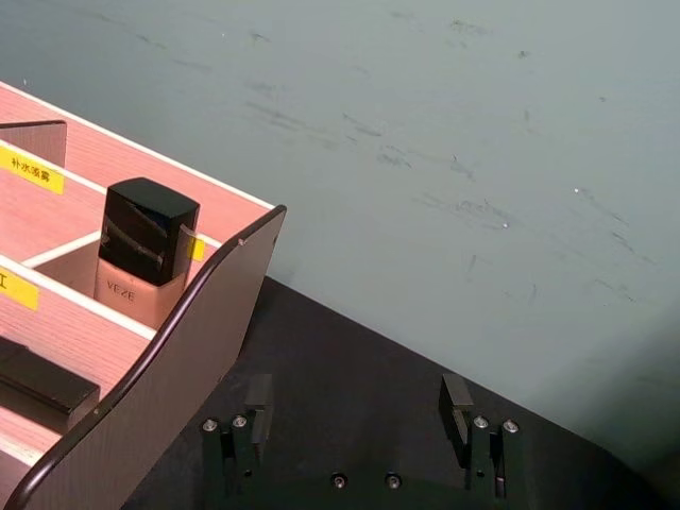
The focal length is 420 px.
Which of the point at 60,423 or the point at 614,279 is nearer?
the point at 60,423

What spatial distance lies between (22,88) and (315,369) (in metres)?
0.479

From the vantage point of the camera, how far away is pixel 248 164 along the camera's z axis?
0.434 metres

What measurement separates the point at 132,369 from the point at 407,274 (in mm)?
300

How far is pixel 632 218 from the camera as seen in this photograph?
34.6 cm

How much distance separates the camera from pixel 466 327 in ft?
1.392

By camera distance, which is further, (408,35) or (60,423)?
(408,35)

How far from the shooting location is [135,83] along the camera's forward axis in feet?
1.452

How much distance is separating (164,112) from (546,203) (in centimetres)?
39.1

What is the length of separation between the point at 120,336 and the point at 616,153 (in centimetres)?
37.3

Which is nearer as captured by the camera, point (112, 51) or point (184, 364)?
point (184, 364)

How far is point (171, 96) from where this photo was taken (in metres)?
0.434

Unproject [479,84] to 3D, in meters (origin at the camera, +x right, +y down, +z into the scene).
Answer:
(0.118, -0.142, 0.346)

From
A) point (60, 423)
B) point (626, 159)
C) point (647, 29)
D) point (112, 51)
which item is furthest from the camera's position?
point (112, 51)

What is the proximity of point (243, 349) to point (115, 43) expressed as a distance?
0.349m

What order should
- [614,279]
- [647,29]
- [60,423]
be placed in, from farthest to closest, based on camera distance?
1. [614,279]
2. [647,29]
3. [60,423]

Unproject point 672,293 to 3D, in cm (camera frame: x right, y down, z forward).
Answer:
(28.9, 3.3, 35.8)

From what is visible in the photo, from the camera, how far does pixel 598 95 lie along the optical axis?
32.3 cm

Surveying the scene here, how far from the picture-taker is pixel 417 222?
1.319ft

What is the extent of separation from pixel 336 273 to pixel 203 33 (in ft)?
0.889

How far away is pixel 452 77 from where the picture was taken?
0.350 meters

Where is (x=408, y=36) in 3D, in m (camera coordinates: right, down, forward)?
(0.060, -0.184, 0.349)

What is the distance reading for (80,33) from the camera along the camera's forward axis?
1.452ft
